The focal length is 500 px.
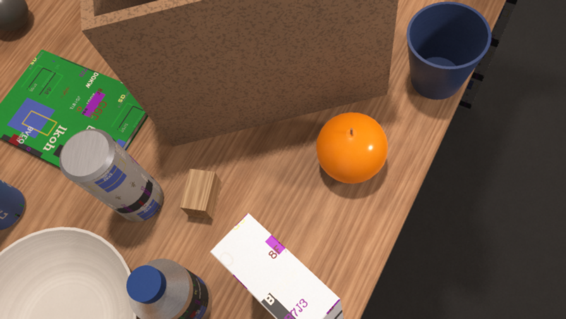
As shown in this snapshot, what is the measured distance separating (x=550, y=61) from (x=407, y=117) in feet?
4.151

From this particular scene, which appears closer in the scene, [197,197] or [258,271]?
[258,271]

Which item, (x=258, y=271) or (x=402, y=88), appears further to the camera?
(x=402, y=88)

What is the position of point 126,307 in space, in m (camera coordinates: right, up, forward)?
(-0.158, -0.149, 0.508)

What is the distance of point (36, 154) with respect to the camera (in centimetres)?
60.6

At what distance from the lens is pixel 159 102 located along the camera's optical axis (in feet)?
1.668

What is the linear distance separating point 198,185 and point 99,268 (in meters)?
0.137

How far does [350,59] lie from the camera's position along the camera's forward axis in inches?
20.03

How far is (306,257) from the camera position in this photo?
20.68 inches

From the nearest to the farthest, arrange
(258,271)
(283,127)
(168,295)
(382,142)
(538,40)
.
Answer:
(258,271)
(168,295)
(382,142)
(283,127)
(538,40)

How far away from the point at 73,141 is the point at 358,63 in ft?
0.941

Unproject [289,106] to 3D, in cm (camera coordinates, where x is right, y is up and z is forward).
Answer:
(0.7, 6.0, 56.8)

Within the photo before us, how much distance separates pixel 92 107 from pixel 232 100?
0.664 ft

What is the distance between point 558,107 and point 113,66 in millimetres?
1467

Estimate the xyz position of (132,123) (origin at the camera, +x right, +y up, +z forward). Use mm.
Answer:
(-180, 44, 606)

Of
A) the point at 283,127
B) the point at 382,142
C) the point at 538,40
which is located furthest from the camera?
the point at 538,40

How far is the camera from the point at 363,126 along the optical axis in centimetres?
50.2

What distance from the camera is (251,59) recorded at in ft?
1.560

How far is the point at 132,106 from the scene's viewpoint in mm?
616

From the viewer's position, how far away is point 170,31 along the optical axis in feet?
1.372

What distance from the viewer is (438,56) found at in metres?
0.594

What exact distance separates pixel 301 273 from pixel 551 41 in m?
1.596
